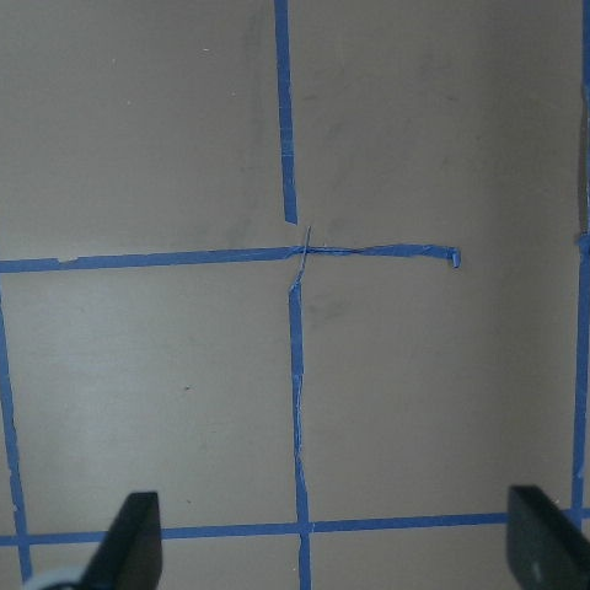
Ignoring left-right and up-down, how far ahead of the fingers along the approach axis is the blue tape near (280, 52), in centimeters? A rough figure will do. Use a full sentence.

Along the gripper's pointing direction, the blue tape near (280, 52) lies ahead of the fingertips by 30 cm.

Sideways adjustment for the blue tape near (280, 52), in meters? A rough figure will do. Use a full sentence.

The lateral move that lines the hand up with the blue tape near (280, 52) is 0.02 m left.

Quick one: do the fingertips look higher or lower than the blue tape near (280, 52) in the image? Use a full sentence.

In the image, the fingertips appear lower than the blue tape near (280, 52).

